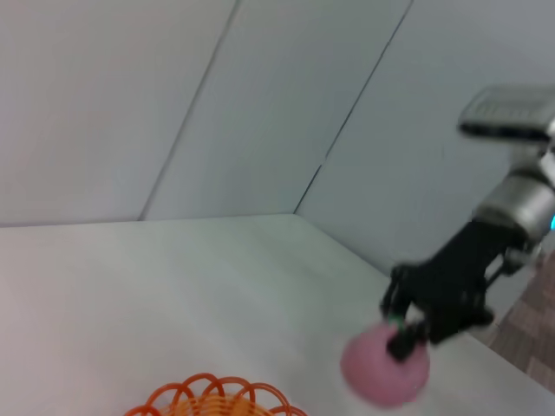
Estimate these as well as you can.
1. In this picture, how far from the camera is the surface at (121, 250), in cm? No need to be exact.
Along the camera's viewing axis, the surface at (121, 250) is 53 cm out.
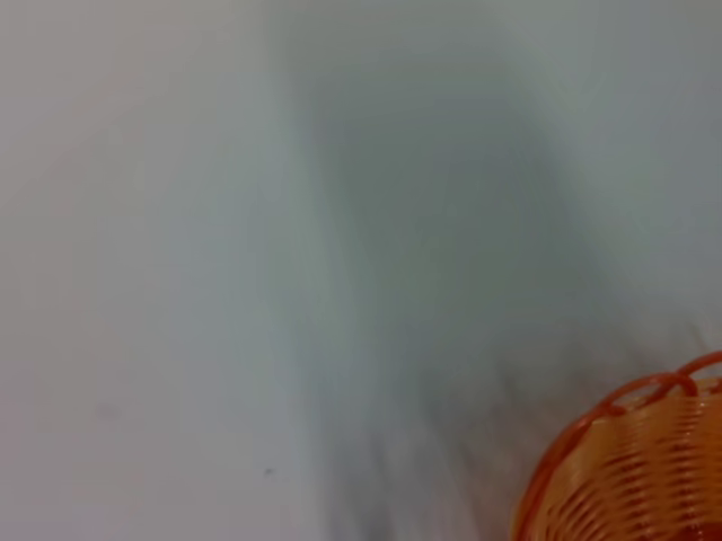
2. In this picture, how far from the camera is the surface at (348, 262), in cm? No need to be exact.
Along the camera's viewing axis, the surface at (348, 262) is 24 cm out.
